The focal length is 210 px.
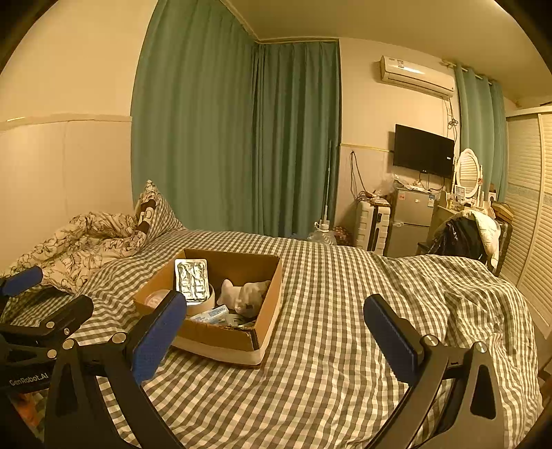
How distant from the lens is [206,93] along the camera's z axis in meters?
1.217

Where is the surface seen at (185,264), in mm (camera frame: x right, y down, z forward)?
(-186, 66, 407)

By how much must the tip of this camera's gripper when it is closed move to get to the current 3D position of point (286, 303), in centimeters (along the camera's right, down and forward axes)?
(2.2, 11.4, 30.3)

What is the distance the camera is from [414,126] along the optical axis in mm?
1682

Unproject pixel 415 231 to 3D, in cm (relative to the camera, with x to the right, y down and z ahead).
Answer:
(126.5, -0.4, 163.3)

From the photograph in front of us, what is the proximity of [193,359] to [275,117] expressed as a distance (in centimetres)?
232.9

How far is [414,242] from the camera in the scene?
65.23 inches

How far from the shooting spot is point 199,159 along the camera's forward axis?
1.328 meters

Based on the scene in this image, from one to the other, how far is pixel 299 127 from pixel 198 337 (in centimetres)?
224.9

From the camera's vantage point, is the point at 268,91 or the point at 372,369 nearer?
the point at 372,369

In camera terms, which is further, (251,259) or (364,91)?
(364,91)

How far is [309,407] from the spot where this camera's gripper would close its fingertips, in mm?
221

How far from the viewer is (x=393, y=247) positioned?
1.725 meters

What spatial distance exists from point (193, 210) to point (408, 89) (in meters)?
2.416

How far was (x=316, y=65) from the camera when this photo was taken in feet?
5.926

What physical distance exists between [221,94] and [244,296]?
163.8 centimetres

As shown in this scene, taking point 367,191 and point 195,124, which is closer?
point 195,124

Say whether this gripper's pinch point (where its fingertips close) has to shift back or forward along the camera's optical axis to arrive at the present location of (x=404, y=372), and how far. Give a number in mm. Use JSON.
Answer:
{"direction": "back", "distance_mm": 70}

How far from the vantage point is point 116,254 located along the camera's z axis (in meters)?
0.489

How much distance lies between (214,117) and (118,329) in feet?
4.974

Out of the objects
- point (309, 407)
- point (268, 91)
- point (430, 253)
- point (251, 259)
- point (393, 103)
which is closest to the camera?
point (309, 407)

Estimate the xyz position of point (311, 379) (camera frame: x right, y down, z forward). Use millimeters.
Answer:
(52, 216, 256)

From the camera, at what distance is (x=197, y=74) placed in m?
1.066

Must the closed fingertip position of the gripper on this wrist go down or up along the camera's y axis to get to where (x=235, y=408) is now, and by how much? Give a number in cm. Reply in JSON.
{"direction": "down", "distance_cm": 20.3}

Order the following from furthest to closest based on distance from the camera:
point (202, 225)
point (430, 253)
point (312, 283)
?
1. point (202, 225)
2. point (430, 253)
3. point (312, 283)

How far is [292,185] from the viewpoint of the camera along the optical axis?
2286 mm

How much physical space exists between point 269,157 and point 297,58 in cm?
126.8
